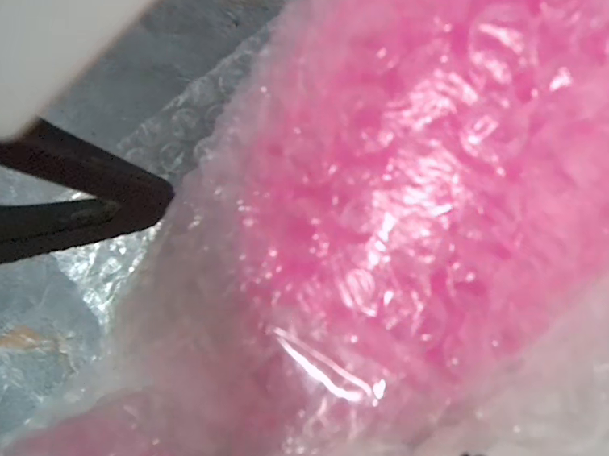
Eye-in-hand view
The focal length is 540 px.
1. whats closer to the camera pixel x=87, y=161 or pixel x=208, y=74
The nearer one is pixel x=87, y=161.
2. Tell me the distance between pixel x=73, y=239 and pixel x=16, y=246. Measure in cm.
I'd say 1.2 centimetres.
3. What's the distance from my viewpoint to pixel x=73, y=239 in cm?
Its depth is about 16.2 centimetres.
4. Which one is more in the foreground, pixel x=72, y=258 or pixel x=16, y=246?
Pixel x=16, y=246 is closest.
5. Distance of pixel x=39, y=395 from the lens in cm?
About 20.7 centimetres from the camera.
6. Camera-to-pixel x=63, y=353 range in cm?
The camera is 20.3 centimetres from pixel x=63, y=353.
